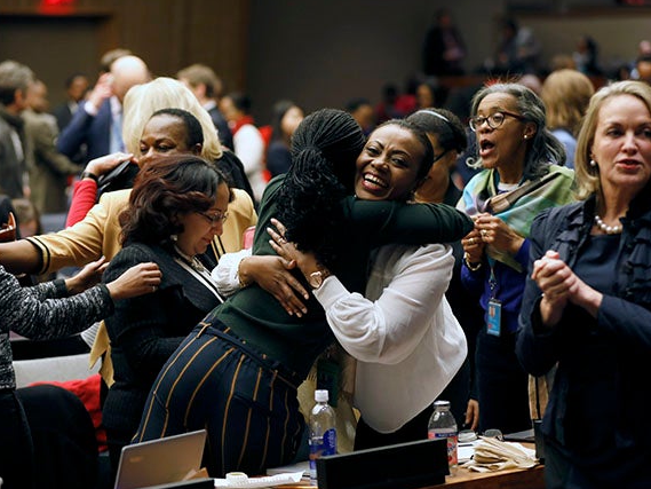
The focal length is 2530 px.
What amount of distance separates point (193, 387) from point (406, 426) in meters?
0.96

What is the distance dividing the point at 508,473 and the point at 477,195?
6.41ft

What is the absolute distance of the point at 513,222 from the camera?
7.90 m

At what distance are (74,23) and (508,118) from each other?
61.3 ft

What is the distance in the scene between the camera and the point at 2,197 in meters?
9.80

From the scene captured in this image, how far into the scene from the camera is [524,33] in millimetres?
31438

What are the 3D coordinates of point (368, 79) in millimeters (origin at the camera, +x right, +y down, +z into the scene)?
(556, -2107, 32344)

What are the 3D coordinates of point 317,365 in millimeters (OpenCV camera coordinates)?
(-21, 321, 6691)

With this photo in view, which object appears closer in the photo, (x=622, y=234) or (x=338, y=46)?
(x=622, y=234)

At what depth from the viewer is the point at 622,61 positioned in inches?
1182

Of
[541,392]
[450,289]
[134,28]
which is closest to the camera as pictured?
[541,392]

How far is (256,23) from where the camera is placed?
31.1m

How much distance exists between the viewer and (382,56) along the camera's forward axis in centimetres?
3241

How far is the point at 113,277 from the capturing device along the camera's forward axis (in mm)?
6992

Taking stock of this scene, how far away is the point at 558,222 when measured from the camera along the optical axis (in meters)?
5.46

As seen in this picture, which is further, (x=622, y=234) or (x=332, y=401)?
(x=332, y=401)

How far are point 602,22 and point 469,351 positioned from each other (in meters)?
23.6

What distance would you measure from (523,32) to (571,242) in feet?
86.6

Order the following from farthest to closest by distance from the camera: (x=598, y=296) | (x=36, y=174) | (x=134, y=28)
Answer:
(x=134, y=28)
(x=36, y=174)
(x=598, y=296)

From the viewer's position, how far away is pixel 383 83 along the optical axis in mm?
32469

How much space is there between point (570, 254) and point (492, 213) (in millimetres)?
2749

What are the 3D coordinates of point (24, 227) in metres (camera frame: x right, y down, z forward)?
(-1.58, -0.09, 13.29)

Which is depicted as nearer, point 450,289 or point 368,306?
point 368,306
